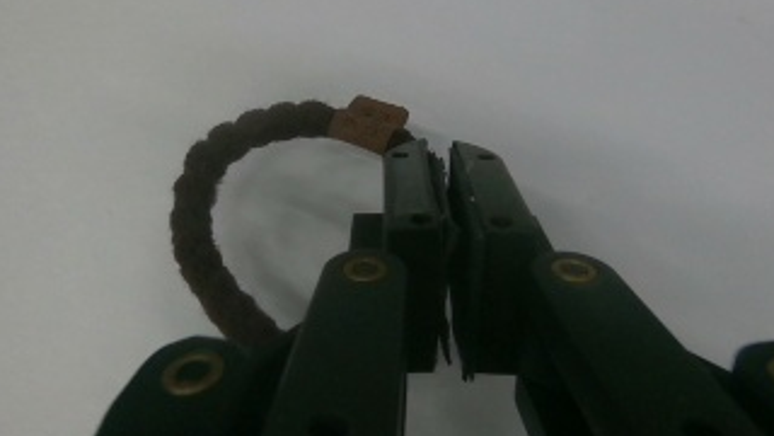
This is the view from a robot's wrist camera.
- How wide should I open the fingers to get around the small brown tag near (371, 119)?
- 0.011 m.
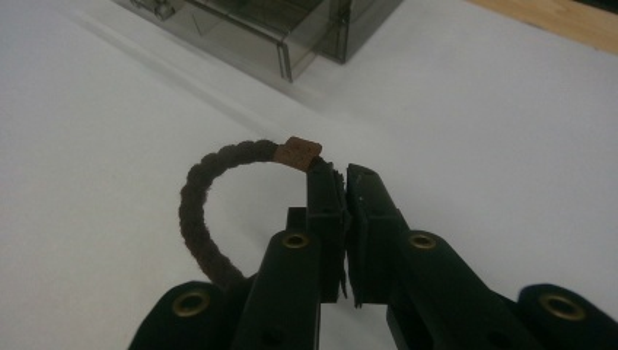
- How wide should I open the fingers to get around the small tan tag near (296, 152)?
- 0.012 m.
